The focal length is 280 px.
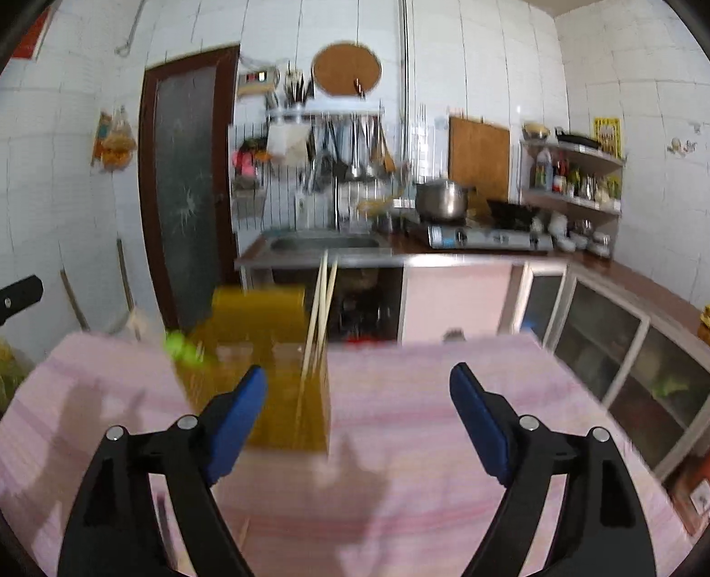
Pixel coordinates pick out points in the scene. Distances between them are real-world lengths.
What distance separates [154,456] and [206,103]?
5.623ft

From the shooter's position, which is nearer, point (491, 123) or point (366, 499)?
point (366, 499)

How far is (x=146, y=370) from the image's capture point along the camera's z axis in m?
0.366

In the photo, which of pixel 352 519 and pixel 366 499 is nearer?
pixel 352 519

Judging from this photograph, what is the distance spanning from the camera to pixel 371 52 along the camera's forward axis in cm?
112.1

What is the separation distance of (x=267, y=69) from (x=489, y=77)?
132.1 centimetres

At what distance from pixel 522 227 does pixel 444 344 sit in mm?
1083

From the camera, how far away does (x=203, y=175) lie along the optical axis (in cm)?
131.1

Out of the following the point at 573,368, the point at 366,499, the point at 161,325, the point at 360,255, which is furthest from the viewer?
the point at 161,325

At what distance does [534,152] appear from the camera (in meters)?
1.391

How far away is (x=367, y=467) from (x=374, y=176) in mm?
1339

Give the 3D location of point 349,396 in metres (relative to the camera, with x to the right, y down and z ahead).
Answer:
(-0.008, 0.147, 0.362)

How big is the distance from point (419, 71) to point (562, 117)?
117.8cm

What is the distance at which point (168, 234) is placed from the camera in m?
1.408

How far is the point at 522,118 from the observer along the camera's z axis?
1.350 metres

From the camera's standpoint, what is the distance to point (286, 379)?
0.763 feet

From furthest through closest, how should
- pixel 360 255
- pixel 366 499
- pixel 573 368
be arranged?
1. pixel 573 368
2. pixel 360 255
3. pixel 366 499

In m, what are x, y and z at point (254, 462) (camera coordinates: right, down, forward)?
(-0.113, 0.196, 0.257)

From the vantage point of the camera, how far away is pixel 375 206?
144.0 cm

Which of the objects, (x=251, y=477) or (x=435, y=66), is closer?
(x=251, y=477)

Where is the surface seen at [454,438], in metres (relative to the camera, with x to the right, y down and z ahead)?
(0.120, 0.181, 0.288)

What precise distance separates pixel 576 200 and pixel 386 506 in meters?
1.774

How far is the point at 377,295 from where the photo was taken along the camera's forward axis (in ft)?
3.957
